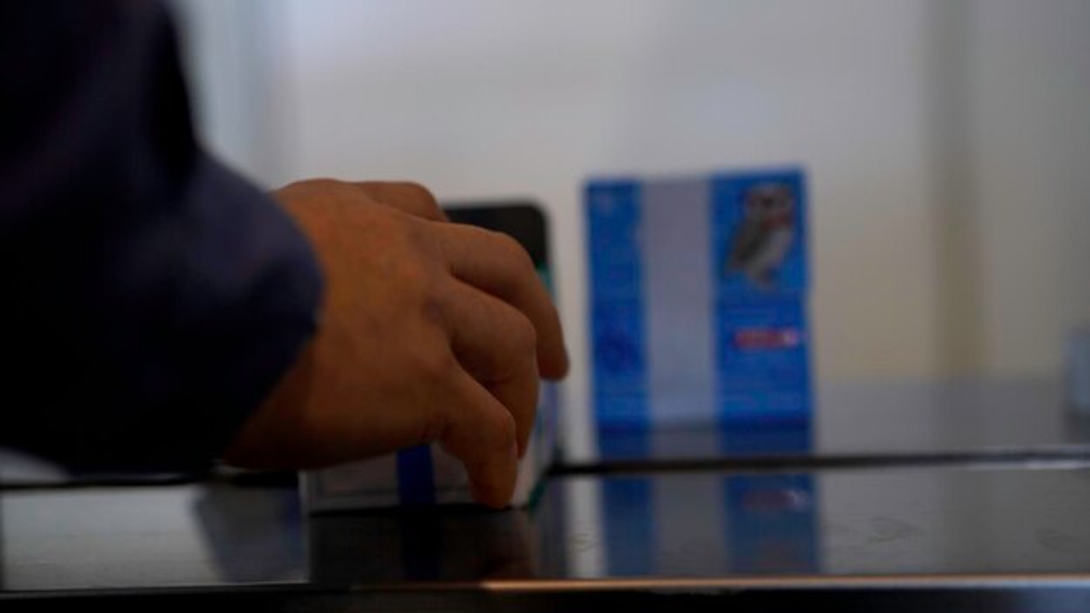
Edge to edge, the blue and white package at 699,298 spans 9.6 cm.
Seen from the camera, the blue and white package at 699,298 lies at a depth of 75.8 cm.
